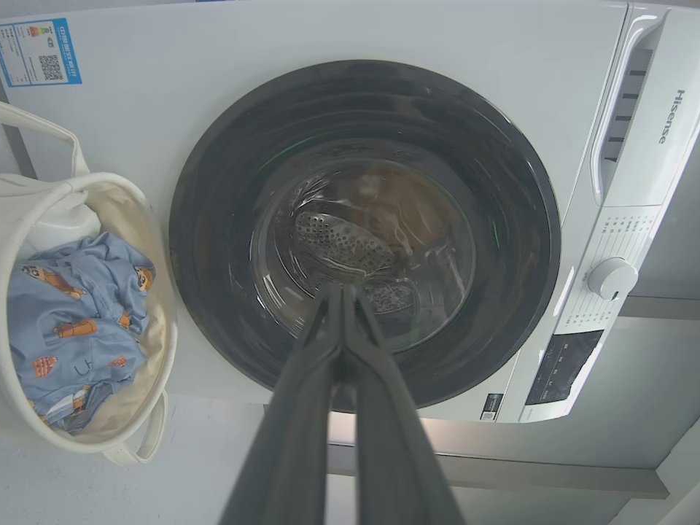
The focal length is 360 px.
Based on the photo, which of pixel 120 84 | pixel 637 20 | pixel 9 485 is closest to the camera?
pixel 637 20

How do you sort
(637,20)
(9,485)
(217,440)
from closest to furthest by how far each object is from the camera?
1. (637,20)
2. (9,485)
3. (217,440)

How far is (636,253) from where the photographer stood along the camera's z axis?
0.434 metres

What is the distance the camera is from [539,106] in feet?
1.135

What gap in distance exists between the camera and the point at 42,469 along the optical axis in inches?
20.43

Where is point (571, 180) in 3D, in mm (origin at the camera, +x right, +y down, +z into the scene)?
(239, -89, 381)

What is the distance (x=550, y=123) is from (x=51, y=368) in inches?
21.43

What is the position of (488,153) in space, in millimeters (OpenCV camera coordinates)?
(139, -110, 356)

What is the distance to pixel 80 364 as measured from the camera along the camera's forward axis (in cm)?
36.0

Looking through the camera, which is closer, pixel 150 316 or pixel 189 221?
pixel 189 221

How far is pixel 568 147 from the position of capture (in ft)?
1.193

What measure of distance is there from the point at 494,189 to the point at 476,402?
36.8cm

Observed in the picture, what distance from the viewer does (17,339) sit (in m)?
0.300

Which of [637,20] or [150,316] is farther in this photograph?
[150,316]

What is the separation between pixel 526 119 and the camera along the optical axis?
0.353m

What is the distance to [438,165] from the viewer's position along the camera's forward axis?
1.315 feet

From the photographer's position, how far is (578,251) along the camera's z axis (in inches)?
16.88

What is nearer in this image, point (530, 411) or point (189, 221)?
point (189, 221)

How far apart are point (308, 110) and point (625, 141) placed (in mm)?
331

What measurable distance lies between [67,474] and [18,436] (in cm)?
34.7

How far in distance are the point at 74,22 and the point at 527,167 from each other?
0.484 meters

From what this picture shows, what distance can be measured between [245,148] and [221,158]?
0.096 ft

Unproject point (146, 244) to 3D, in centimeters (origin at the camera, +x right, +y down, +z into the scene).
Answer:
(-25.9, -2.3, 45.2)
